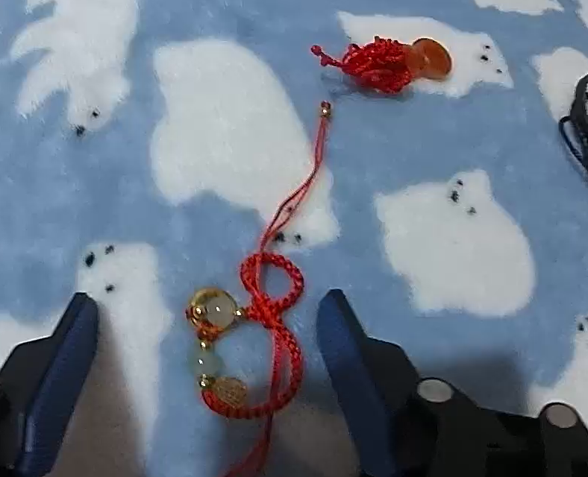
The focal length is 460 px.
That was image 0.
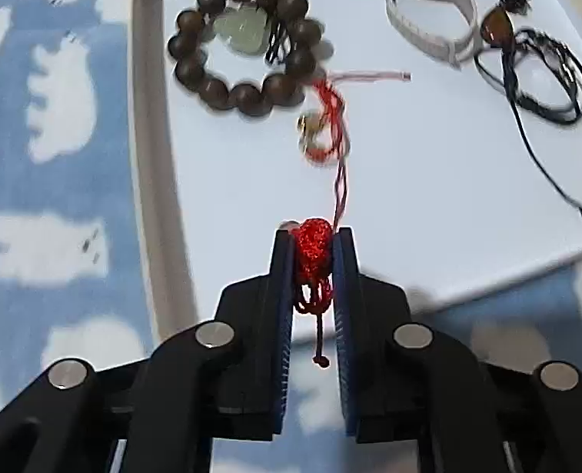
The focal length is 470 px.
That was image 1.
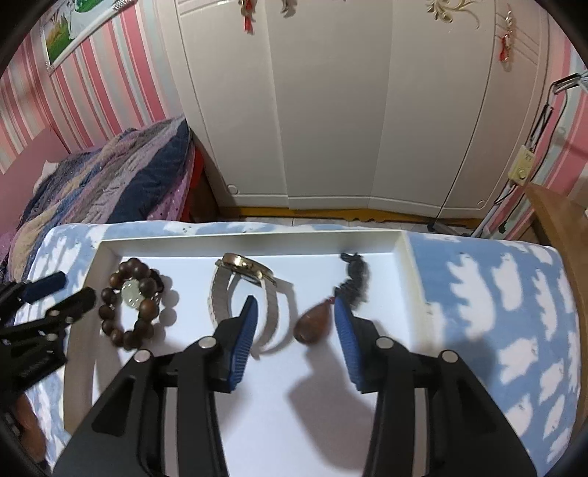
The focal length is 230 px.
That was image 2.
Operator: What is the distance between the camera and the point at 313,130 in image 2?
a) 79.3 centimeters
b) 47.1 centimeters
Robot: a)
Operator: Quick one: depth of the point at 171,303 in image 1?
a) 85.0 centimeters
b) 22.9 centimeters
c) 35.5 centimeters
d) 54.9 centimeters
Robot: b)
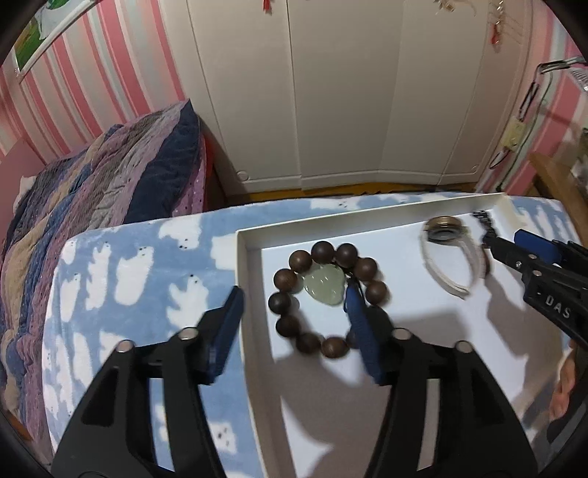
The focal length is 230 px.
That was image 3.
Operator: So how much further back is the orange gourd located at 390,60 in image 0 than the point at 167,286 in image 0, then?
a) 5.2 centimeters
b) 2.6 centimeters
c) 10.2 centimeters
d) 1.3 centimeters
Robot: b)
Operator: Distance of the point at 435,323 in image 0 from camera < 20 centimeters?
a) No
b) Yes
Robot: b)
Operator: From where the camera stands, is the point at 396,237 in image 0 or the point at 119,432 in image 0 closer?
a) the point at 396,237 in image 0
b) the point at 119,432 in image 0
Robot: b)
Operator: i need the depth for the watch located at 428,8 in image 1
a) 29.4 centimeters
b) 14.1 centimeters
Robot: a)
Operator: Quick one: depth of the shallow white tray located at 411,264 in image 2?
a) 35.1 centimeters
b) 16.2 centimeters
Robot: b)
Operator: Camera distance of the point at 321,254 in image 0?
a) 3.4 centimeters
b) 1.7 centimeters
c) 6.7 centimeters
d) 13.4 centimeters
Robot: d)
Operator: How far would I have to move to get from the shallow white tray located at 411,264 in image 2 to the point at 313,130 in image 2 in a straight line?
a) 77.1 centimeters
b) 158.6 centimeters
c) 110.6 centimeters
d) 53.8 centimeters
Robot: a)
